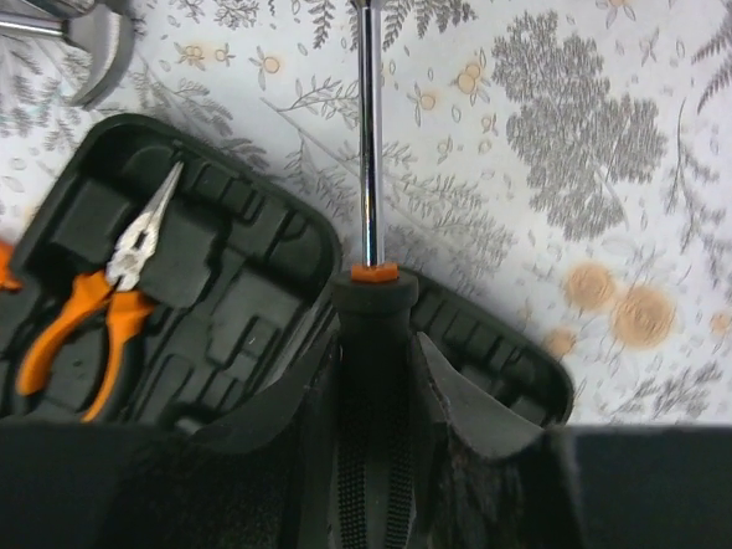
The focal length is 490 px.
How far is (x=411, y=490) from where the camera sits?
13.4 centimetres

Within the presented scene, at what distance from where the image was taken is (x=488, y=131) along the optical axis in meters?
0.275

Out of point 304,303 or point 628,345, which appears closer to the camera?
point 304,303

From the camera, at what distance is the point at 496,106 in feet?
0.897

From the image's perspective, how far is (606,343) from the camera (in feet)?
0.970

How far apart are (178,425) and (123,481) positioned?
0.876 feet

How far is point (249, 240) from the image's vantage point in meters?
0.269

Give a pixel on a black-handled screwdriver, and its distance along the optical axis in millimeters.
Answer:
(372, 475), 132 millimeters

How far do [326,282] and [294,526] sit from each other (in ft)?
0.611

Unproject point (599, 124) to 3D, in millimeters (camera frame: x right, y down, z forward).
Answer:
(135, -86, 277)

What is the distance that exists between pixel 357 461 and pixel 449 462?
0.237 ft

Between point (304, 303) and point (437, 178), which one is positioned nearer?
point (304, 303)

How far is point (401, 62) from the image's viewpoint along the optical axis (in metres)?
0.269

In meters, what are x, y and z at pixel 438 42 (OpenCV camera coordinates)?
(0.040, -0.128, 0.268)

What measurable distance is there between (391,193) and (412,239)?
0.029m

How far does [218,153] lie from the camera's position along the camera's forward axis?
0.797 ft

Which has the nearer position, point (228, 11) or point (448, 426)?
point (448, 426)

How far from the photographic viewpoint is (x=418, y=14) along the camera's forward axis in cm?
26.5
